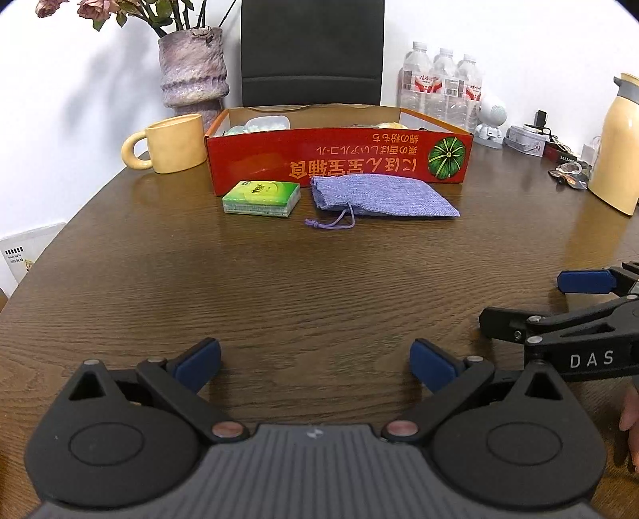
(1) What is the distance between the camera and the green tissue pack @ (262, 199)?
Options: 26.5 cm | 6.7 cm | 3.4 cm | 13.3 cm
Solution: 26.5 cm
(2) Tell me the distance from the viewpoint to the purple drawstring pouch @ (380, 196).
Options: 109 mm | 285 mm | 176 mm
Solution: 285 mm
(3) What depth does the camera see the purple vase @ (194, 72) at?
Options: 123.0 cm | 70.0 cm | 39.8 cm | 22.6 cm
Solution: 39.8 cm
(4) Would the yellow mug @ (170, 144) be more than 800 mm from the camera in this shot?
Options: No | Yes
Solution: No
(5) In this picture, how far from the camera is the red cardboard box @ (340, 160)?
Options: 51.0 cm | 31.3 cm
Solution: 31.3 cm
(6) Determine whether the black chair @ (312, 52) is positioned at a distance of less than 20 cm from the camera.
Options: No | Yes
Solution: No
